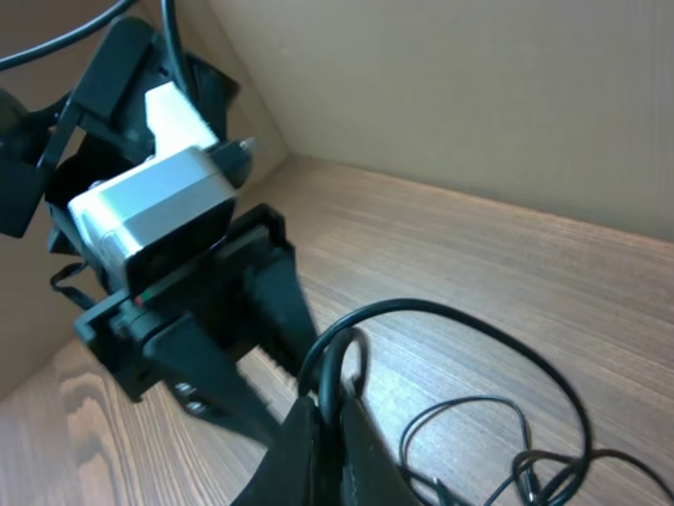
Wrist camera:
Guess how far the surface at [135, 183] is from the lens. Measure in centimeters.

13.4 cm, roughly.

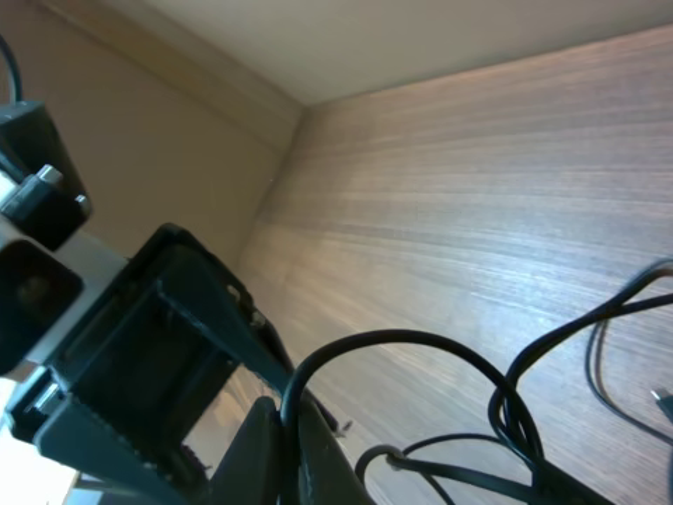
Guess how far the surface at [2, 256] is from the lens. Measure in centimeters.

11.7 cm, roughly.

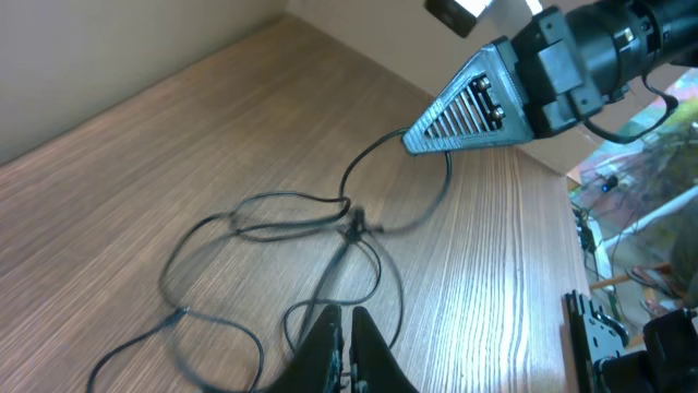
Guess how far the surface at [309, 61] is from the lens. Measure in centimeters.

73.5 cm, roughly.

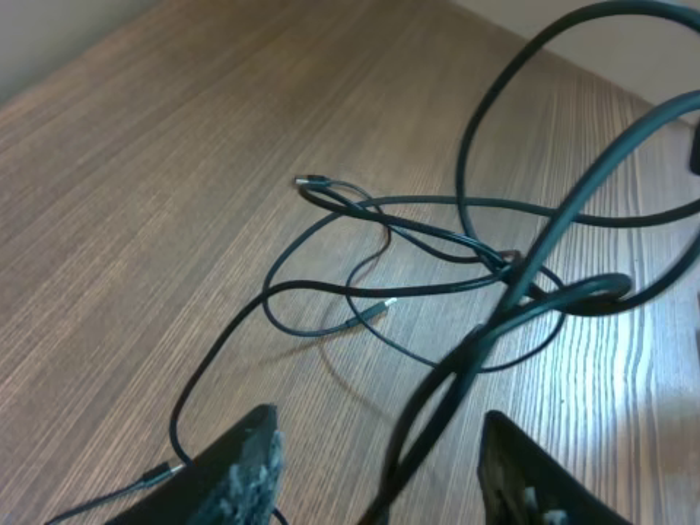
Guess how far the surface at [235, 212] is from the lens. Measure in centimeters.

42.9 cm, roughly.

